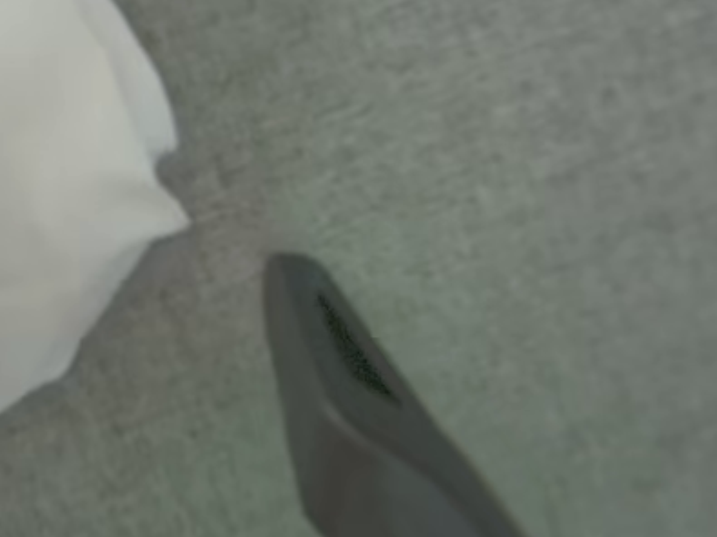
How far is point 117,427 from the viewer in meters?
0.108

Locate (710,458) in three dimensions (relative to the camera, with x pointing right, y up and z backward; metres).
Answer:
(0.046, -0.026, -0.142)

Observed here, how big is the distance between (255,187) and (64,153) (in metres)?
0.024

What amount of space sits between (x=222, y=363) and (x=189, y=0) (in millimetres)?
45

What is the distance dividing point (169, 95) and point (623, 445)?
0.256 ft

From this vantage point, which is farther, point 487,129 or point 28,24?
point 487,129

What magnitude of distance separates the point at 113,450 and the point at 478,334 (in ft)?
0.162

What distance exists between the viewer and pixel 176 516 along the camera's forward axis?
113mm

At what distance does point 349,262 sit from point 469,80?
27mm

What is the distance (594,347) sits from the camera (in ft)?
0.434

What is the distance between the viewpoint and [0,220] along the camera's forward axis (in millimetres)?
97

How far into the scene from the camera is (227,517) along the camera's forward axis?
116 millimetres

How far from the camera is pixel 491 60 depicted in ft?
0.395

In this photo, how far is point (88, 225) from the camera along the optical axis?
0.101 meters

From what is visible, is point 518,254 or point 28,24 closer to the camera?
point 28,24

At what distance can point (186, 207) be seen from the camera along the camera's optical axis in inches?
4.20

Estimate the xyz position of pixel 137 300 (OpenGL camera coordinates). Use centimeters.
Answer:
(-2.6, -0.4, -10.6)

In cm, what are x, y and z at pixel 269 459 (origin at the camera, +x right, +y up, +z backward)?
(-1.1, -2.4, -11.7)

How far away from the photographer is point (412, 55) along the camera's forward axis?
0.381 ft

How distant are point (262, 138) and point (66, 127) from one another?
0.080ft
